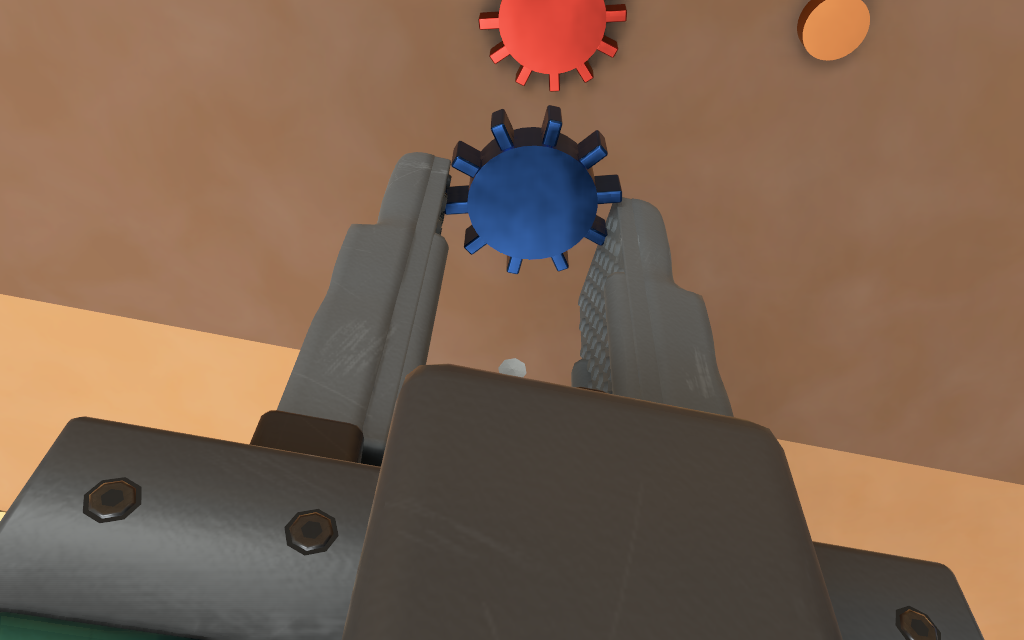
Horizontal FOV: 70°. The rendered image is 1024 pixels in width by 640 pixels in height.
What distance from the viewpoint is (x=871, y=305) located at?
1.002ft

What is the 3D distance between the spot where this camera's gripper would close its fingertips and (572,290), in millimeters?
153

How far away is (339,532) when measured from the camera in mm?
68

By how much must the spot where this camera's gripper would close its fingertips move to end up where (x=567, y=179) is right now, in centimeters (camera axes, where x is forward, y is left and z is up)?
(-1.8, -0.9, 0.8)

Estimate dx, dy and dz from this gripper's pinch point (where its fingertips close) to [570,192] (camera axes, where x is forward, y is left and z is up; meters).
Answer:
(-0.016, -0.010, 0.006)

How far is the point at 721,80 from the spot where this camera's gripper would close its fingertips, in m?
0.130

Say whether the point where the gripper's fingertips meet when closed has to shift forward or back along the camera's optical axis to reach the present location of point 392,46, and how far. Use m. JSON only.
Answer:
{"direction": "forward", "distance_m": 0.088}

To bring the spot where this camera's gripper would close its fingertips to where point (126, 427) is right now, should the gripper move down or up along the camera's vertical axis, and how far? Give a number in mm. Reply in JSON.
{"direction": "down", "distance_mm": 30}

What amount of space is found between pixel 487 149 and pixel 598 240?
29mm

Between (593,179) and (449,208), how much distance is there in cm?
2.9

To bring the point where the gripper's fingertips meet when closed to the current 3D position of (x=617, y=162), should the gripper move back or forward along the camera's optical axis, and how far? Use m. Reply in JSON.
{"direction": "forward", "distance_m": 0.111}

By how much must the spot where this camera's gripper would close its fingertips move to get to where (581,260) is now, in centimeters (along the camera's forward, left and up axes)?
(14.0, -2.7, 0.5)

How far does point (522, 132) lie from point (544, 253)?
0.082 ft

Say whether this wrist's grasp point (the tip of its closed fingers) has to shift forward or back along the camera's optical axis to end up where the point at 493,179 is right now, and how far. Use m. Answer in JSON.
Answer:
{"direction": "back", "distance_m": 0.018}

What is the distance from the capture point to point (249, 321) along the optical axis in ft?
1.074

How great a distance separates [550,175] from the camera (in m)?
0.139

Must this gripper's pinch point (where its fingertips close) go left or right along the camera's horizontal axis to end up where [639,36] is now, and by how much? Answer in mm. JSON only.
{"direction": "right", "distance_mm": 40}

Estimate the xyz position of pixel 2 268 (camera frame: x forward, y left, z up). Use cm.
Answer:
(31.4, 22.0, 2.2)

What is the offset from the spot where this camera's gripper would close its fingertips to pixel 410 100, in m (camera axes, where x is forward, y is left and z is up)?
(0.100, 0.037, 0.058)

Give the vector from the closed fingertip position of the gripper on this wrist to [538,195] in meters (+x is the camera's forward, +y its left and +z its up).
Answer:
(-0.016, -0.004, 0.005)
